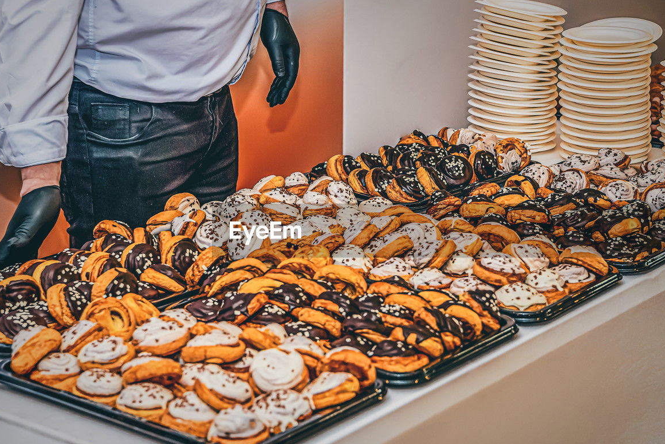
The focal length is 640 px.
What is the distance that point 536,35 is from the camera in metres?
2.37

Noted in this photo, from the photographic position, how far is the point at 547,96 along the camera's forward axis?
250 centimetres

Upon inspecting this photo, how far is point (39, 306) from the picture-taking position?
3.51 feet

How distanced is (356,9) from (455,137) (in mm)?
582

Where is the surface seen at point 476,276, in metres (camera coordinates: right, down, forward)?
(0.27, 0.10, 1.20)

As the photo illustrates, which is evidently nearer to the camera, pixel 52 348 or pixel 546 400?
pixel 52 348

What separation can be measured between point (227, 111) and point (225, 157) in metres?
0.15

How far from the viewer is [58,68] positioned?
4.61ft

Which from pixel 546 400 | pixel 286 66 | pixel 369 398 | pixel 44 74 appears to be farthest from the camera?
pixel 286 66

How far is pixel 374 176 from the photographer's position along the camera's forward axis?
187cm

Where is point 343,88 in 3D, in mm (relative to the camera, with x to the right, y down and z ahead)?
(38, -473, 2267)

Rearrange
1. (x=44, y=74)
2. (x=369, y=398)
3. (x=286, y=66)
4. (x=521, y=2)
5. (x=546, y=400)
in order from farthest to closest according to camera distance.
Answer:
(x=521, y=2) > (x=286, y=66) > (x=44, y=74) > (x=546, y=400) > (x=369, y=398)

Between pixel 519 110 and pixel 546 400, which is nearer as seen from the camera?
pixel 546 400

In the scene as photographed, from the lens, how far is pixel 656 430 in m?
1.43

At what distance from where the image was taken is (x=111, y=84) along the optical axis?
1.70 metres

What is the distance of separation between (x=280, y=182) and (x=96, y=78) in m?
0.56

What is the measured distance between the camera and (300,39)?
2445mm

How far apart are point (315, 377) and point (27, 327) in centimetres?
48

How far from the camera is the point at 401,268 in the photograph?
1.21m

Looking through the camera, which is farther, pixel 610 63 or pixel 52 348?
pixel 610 63

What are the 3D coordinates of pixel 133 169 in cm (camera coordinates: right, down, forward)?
(-56, -15, 178)

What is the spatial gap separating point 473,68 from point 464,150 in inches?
20.5

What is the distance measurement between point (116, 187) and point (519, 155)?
1.26 meters
